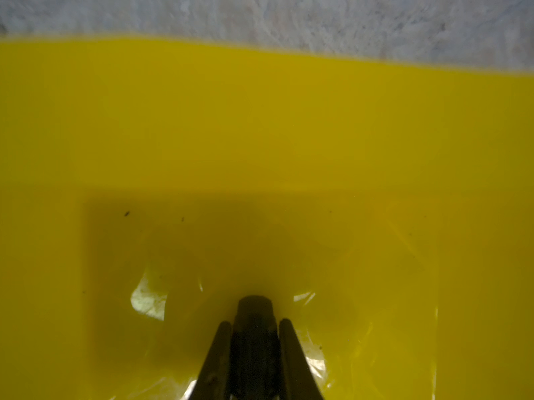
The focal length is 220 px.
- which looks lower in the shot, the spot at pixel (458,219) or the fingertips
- The fingertips.
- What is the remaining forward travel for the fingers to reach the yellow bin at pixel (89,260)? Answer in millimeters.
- 9 millimeters.
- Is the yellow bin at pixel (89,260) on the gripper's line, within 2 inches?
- No.
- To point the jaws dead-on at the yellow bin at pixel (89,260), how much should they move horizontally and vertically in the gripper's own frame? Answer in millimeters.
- Left: 64 millimeters and up: 29 millimeters.
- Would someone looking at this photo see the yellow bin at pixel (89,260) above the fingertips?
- Yes.
